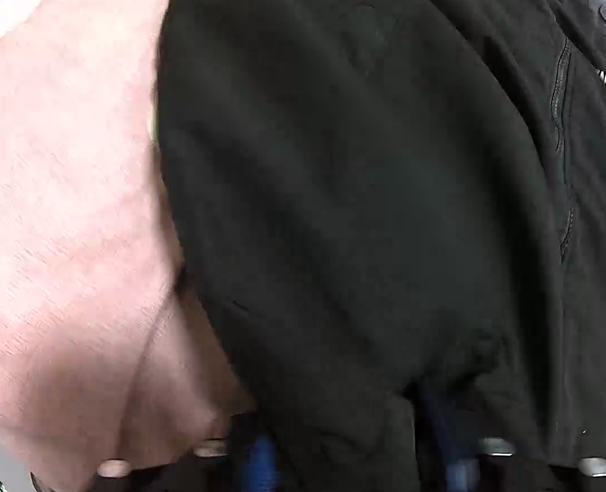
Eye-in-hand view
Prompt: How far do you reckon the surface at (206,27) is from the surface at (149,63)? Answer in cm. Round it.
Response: Straight-line distance, the surface at (206,27) to the surface at (149,63): 4 cm.

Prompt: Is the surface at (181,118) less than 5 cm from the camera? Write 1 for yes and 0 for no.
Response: 0

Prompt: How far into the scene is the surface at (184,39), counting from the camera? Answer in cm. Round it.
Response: The camera is separated from the surface at (184,39) by 12 cm.

